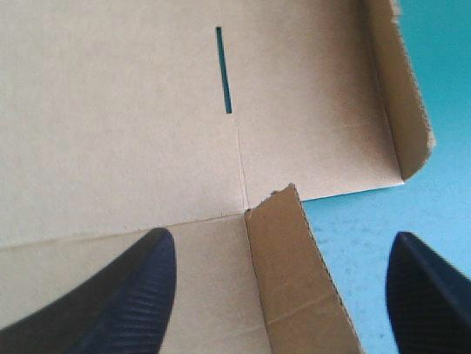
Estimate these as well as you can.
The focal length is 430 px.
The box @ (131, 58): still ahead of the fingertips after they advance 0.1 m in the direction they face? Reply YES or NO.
YES
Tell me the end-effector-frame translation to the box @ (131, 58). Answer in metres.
0.092 m left, 0.030 m up, 0.165 m forward
